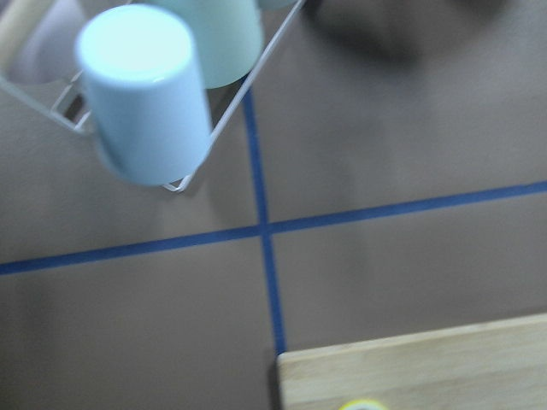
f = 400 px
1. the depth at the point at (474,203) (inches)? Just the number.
14.0
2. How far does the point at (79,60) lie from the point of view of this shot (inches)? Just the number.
7.9
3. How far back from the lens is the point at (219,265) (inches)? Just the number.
13.7
